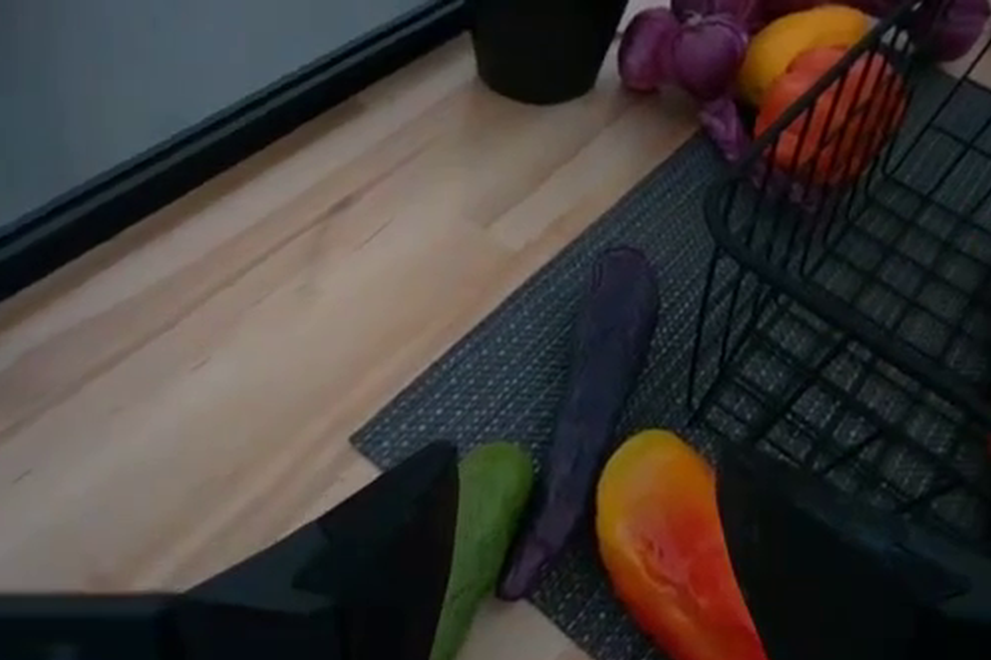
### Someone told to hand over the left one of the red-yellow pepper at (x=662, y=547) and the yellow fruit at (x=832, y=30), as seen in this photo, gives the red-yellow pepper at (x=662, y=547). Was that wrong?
no

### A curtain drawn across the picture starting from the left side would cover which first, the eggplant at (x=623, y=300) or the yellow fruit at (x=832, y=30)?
the eggplant

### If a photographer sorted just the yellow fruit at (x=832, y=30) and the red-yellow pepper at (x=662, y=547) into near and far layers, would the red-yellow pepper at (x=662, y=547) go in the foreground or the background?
the foreground

